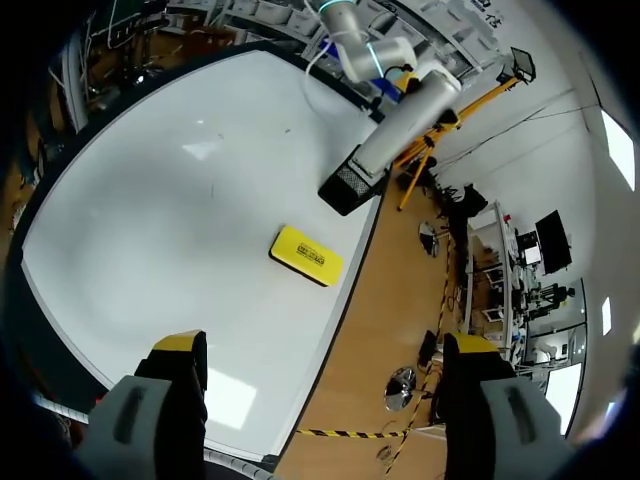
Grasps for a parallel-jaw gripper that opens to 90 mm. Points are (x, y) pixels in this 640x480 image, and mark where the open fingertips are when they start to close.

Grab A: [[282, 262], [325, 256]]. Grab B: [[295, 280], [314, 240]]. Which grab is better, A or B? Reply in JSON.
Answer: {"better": "B", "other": "too_narrow"}

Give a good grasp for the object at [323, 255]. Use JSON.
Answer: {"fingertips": [[298, 285], [313, 237]]}

